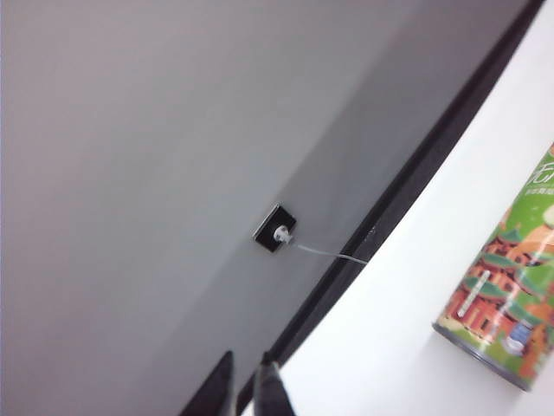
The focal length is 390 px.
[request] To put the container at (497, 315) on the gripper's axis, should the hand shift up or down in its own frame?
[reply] Down.
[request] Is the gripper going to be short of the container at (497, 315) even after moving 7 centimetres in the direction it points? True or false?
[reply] True.
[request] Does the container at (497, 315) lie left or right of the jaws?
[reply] Right.
